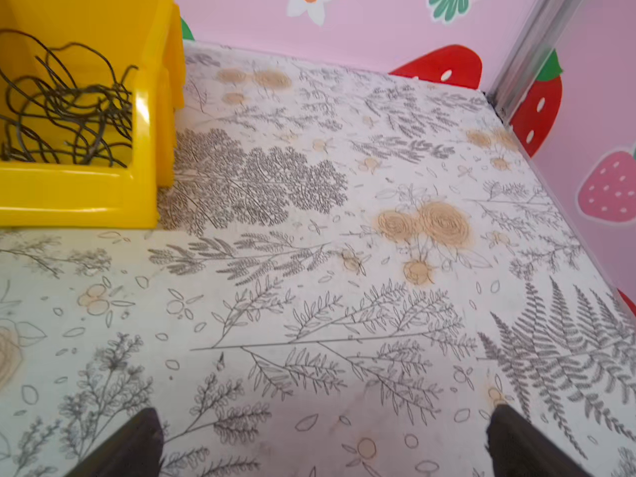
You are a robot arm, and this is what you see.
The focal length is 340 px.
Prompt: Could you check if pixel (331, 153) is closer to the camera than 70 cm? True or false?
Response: True.

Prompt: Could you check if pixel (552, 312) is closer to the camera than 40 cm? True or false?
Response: True.

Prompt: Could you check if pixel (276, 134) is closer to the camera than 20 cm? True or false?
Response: False.

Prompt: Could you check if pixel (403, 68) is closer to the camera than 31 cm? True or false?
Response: False.

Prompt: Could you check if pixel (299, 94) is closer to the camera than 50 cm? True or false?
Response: True.

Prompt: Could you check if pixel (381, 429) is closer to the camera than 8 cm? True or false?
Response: False.

